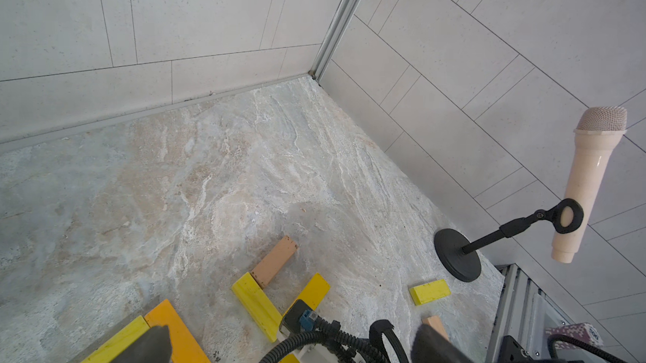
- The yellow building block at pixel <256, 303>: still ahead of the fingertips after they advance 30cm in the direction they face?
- No.
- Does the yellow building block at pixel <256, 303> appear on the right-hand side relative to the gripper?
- No.
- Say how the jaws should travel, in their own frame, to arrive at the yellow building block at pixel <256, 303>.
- Left 4.6cm / down 19.9cm / forward 18.1cm.
